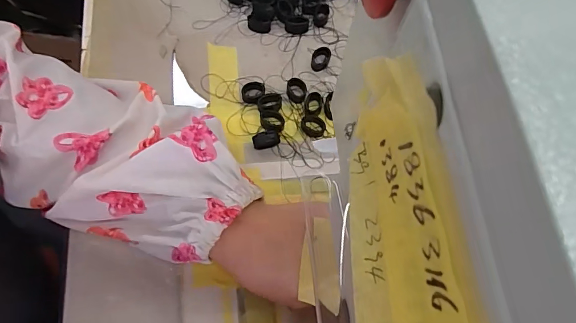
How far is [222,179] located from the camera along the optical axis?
0.249 metres

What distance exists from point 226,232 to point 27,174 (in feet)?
0.425

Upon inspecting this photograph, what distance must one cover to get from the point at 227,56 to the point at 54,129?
6.00 inches

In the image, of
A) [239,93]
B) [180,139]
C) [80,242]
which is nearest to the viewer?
[180,139]

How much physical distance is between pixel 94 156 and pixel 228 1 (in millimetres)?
201

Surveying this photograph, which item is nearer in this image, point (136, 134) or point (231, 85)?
point (136, 134)

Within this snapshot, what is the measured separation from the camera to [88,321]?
266mm

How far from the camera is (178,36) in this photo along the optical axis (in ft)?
1.168

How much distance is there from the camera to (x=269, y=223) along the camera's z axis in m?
0.248

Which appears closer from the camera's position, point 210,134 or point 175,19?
point 210,134

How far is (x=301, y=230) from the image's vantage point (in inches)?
9.59

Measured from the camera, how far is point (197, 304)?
268mm

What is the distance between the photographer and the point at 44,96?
0.252 m

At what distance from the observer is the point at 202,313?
0.871 feet

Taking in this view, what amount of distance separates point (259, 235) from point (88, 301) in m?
0.135

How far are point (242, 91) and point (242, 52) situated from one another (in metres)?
0.041

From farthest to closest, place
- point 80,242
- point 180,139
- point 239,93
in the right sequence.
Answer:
point 239,93, point 80,242, point 180,139

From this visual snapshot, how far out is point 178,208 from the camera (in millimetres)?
239

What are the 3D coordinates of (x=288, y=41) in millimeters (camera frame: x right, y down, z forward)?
(1, -107, 356)

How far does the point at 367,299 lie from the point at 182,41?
1.066 feet

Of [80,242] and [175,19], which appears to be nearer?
[80,242]

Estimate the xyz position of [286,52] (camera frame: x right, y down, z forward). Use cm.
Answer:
(-0.2, -9.6, 34.9)

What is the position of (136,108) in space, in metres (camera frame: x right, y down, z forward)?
(-0.101, -0.035, 0.265)
